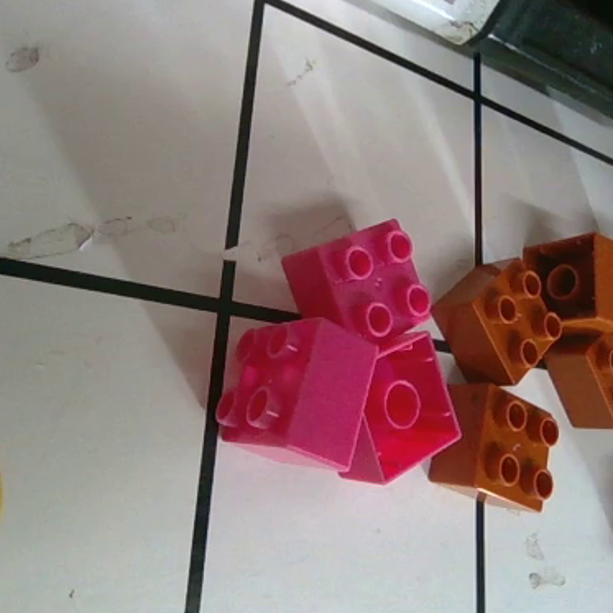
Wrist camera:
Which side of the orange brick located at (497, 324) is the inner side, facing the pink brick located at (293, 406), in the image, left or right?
Left

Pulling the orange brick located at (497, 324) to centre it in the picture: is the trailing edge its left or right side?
Right

